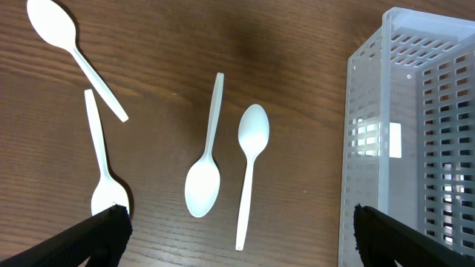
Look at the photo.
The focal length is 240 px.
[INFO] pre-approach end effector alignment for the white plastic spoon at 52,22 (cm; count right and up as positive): [-21.5, +6.7]
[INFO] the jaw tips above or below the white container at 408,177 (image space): below
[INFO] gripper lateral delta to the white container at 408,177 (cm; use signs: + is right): +21.8
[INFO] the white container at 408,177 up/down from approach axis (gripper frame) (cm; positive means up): -11.4
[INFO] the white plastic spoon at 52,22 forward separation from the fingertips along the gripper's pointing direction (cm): 23.2
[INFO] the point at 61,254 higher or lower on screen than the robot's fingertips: lower
